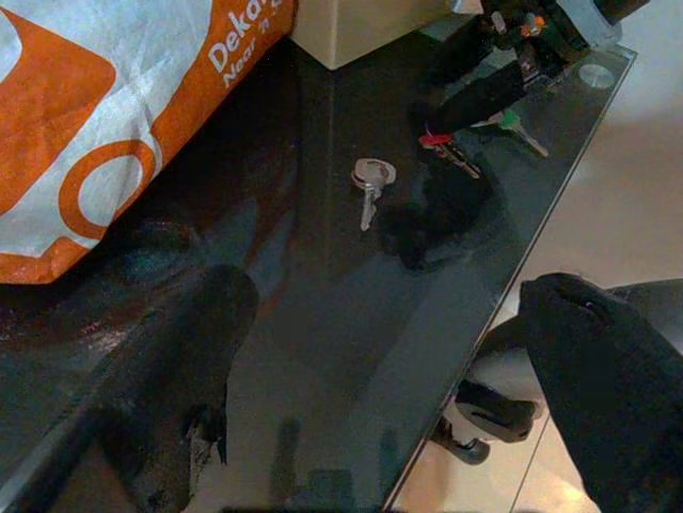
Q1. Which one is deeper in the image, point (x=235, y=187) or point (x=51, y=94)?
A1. point (x=235, y=187)

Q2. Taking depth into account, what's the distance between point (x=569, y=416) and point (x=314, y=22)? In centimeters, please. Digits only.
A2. 32.3

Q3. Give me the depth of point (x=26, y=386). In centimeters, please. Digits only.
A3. 21.6

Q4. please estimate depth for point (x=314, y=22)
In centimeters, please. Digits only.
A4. 32.4

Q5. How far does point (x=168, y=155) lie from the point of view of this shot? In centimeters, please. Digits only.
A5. 25.2

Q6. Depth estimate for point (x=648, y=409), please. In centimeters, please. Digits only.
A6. 6.4

